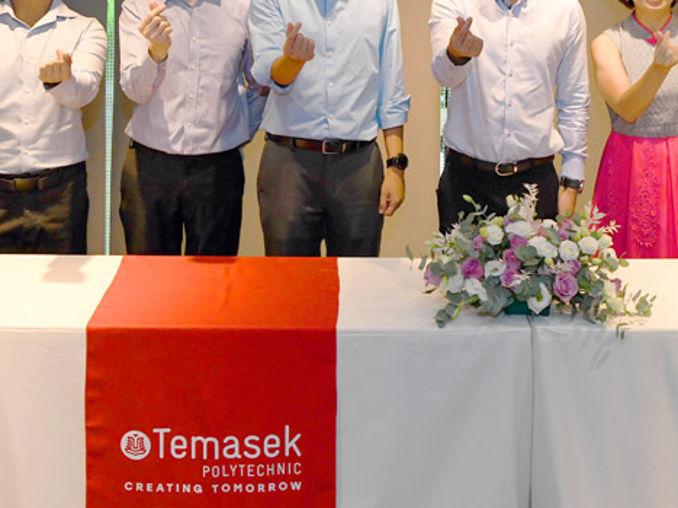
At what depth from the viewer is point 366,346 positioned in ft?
10.7

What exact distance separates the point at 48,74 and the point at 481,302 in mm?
1603

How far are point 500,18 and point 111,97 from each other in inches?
81.6

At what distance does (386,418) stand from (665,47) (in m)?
1.65

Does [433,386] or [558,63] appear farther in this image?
[558,63]

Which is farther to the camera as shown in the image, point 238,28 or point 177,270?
point 238,28

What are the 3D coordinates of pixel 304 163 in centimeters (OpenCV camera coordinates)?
(-12, -31, 444)

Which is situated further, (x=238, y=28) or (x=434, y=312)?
(x=238, y=28)

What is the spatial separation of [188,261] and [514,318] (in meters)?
1.06

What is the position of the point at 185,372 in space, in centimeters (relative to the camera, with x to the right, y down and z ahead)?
(-38, 29, 330)

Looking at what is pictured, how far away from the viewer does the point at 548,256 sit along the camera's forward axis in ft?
10.7

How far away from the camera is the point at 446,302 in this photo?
338 centimetres

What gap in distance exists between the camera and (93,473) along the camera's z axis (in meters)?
3.34

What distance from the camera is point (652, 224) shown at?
4.45 meters

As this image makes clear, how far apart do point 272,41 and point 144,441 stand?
163 cm

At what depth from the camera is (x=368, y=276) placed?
3760 millimetres

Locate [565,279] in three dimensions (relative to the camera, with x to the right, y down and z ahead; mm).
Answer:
(565, 63, 3267)

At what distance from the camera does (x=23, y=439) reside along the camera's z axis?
334 centimetres

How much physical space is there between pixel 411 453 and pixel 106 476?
76cm

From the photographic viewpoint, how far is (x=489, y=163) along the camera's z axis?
449cm

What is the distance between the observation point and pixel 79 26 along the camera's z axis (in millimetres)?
4529
